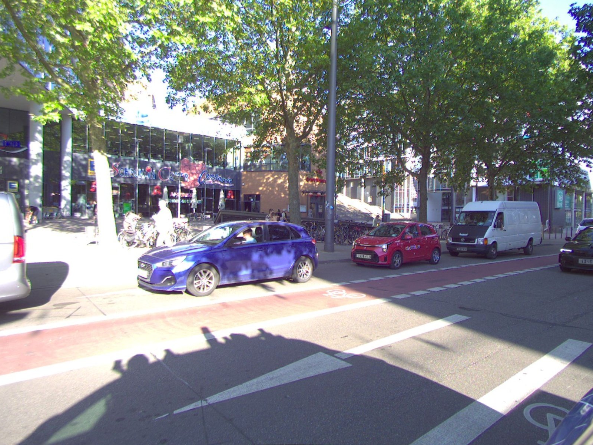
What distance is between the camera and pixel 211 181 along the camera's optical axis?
144 feet

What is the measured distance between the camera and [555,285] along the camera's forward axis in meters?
8.76

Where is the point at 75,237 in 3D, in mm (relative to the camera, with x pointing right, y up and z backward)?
(-11623, -730, -19320)

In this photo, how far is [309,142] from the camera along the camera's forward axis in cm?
1835

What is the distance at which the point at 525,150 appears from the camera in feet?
106

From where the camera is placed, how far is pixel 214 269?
7305 mm

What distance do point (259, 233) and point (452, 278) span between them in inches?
205

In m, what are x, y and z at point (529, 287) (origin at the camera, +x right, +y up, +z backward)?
(5.34, -1.42, -8.48)

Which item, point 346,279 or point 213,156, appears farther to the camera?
point 213,156

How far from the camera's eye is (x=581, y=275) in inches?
403

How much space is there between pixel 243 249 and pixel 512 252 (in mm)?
15863

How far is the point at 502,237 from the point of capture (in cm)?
1578

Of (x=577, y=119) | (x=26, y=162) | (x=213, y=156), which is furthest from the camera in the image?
(x=213, y=156)

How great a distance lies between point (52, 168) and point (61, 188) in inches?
84.9

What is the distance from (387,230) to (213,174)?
33923 mm

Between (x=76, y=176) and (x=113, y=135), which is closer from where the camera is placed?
(x=76, y=176)

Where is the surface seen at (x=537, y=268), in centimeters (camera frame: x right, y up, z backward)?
(778, -142, -1193)

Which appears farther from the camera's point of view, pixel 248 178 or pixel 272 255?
pixel 248 178

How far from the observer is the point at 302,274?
885 cm

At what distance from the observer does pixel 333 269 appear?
11.0 m

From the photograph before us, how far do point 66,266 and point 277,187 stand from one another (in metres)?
36.1

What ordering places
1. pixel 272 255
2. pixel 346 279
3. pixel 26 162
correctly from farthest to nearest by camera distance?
pixel 26 162
pixel 346 279
pixel 272 255

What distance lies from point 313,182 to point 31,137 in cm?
2857
